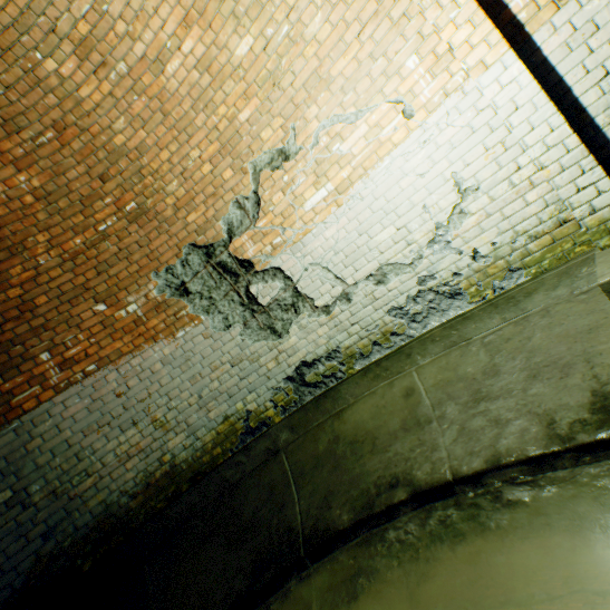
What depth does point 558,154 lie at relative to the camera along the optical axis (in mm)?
2640

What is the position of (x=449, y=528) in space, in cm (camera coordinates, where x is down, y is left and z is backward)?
(135, -87, -218)

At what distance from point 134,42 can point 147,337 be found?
9.52 ft

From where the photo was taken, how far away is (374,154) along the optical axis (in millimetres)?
3447

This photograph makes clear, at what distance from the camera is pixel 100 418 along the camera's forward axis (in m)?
3.81

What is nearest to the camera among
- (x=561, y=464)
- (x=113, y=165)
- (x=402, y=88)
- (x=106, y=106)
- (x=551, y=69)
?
(x=561, y=464)

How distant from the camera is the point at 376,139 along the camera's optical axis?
340 cm

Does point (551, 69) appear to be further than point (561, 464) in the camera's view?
Yes

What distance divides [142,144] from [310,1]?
2072 millimetres

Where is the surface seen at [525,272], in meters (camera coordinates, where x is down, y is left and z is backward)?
(-0.28, -1.91, -3.18)

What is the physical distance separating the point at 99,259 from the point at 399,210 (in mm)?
3318

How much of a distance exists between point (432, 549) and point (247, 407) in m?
2.52

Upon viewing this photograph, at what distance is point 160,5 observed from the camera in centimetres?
301

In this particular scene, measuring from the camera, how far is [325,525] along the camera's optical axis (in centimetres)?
274

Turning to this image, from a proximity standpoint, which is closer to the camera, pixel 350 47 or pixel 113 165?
pixel 350 47

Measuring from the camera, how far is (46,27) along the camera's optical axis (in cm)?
285

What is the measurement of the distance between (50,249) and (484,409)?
14.7 feet

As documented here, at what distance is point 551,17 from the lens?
2.56 metres

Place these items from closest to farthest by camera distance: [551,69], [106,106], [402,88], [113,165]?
[551,69], [402,88], [106,106], [113,165]

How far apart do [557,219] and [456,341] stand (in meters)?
1.31

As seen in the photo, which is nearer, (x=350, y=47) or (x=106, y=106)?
(x=350, y=47)

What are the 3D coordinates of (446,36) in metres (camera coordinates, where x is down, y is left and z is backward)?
(-1.98, -1.04, -2.71)

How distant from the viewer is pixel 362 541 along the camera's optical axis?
2533mm
